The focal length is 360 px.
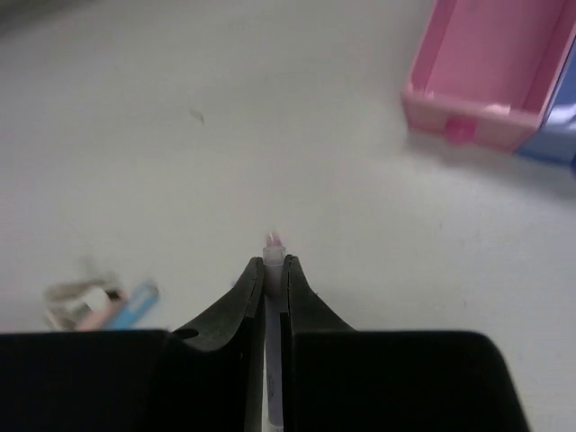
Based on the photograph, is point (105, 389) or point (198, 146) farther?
point (198, 146)

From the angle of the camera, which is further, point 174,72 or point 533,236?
point 174,72

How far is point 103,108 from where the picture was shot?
41.3 cm

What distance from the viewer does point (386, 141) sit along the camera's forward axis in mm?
288

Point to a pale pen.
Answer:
[272, 244]

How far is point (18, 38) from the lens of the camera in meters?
0.488

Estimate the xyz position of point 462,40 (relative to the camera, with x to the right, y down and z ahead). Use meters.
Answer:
(0.129, -0.133, 0.264)

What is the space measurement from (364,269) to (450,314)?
0.233 ft

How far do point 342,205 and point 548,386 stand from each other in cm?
19.1

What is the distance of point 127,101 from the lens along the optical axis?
399 millimetres

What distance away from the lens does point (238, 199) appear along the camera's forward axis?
0.337 m

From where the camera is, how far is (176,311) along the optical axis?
1.174 feet

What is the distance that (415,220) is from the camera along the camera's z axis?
0.277m

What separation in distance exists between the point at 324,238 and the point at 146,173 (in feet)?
0.691

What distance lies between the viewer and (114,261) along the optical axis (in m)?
0.394

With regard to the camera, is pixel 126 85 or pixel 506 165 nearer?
pixel 506 165

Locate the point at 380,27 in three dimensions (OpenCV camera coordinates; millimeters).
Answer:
(75, -159, 294)

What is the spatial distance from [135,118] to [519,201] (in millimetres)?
377
